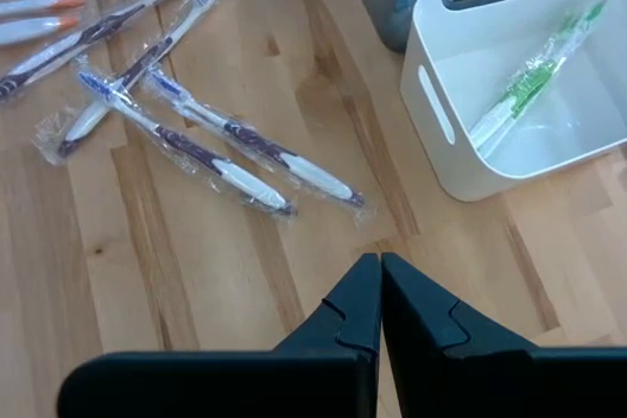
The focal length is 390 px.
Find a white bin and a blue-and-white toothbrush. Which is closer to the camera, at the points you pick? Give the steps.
White bin: pixel (618, 97), depth ~ 32.9 cm
Blue-and-white toothbrush: pixel (240, 134), depth ~ 29.6 cm
Compare the depths: 29.6 < 32.9
Closer to the camera: blue-and-white toothbrush
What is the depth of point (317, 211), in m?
0.290
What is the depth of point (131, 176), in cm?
28.3
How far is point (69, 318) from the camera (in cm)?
25.6
